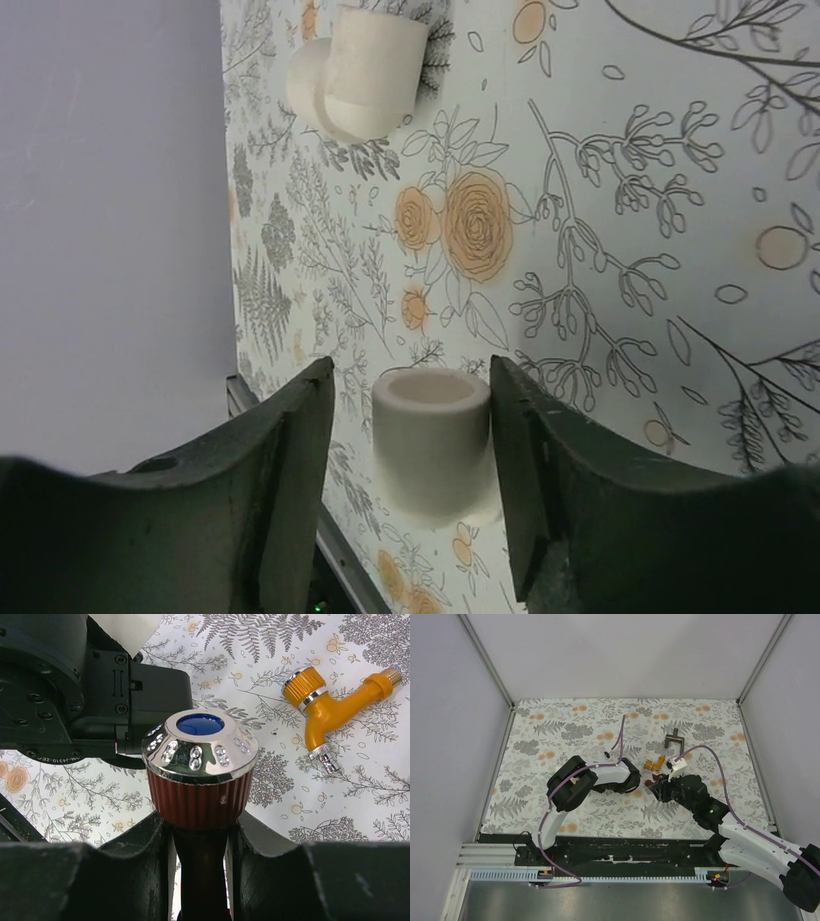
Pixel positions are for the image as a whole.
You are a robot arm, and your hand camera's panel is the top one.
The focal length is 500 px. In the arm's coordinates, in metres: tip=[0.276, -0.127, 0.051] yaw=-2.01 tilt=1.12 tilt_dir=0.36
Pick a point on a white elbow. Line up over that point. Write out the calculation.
White elbow: pixel (432, 436)
Spot straight below the gripper: (411, 374)
Gap right in the image ~ 0.019 m
Gap up in the image ~ -0.011 m
Image right, in the arm's axes = (cos(yaw), sin(yaw)) = (cos(-2.01), sin(-2.01)) = (-0.425, -0.905)
Image up, in the arm's axes = (-sin(yaw), cos(yaw)) = (0.905, -0.425)
Move = gap right * image right + gap up * image up = 0.019 * (-0.425, -0.905) + (-0.011) * (0.905, -0.425) = (-0.018, -0.013) m
Goal = tip + move = (0.276, -0.127) + (-0.018, -0.013) = (0.258, -0.140) m
Distance to move = sqrt((-0.018)**2 + (-0.013)**2) = 0.022 m
Lined up before the move (within 0.02 m)? 0.022 >= 0.02, so no
